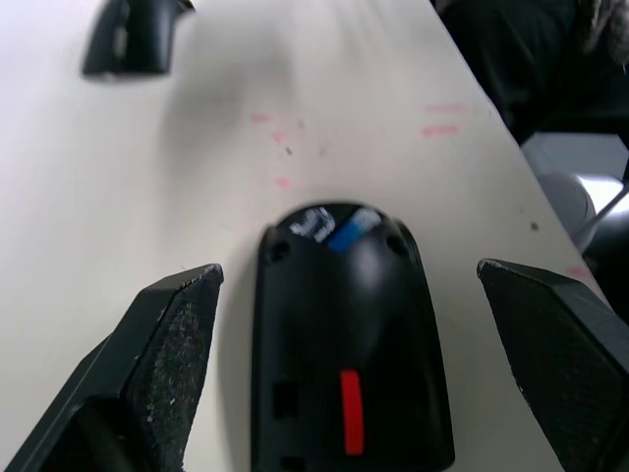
From the camera's viewpoint, the closer of the spot at (166, 231) and the battery near (335, 223) is the battery near (335, 223).
The estimated depth of the spot at (411, 300) from the camera is 12.8 cm.
The spot at (286, 414) sits 11.0 cm from the camera.
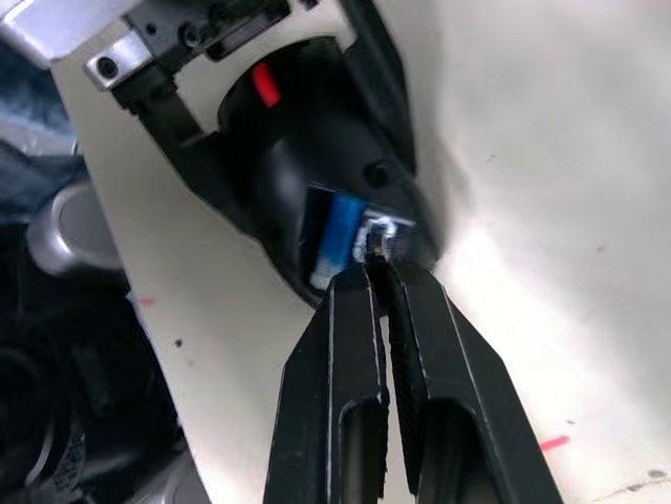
From the camera's viewpoint, the closer of the receiver near (384, 219) and the spot at (36, 407) is the receiver near (384, 219).
The estimated depth of the battery near (338, 236) from the camera is 13.9 cm.
The spot at (317, 399) sits 6.0 cm from the camera.
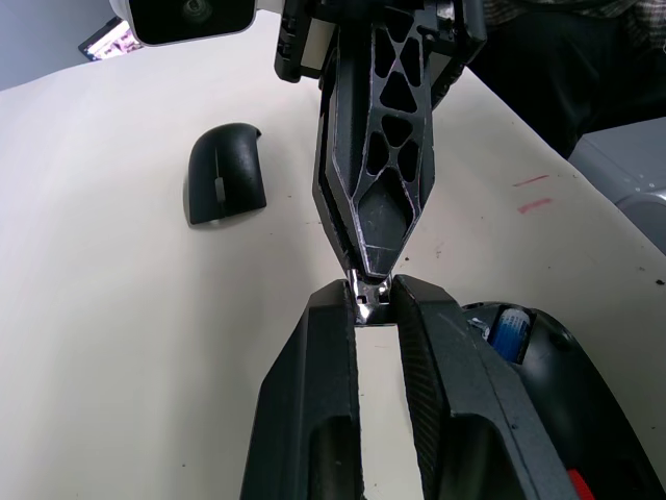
From the camera's viewpoint, the closer of the tiny receiver near (363, 300) and the spot at (223, 160) is the tiny receiver near (363, 300).
The estimated depth of the spot at (190, 467) from the camera is 18.7 cm.
The spot at (472, 317) sits 17.8 cm from the camera.
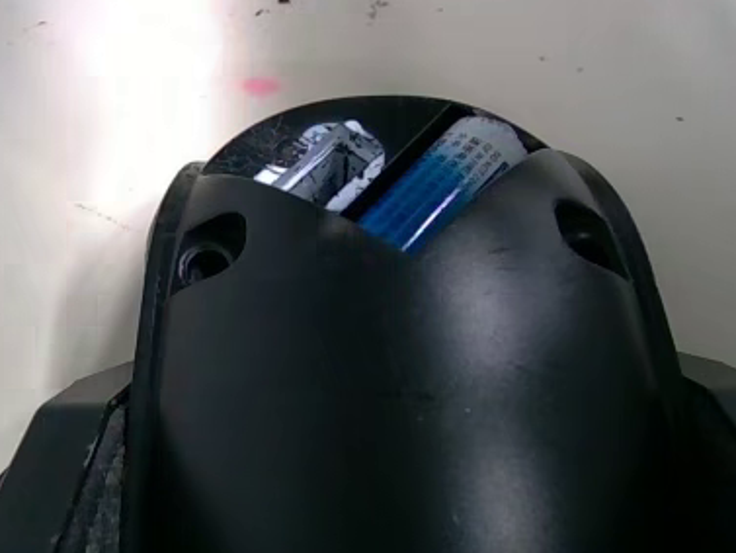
From the camera's viewpoint, the closer of the spot at (204, 407) and the spot at (594, 174) is the spot at (204, 407).
The estimated depth of the spot at (530, 532) from the camera is 7.0 cm.
The small silvery receiver near (311, 157) sits 9.6 cm from the camera.
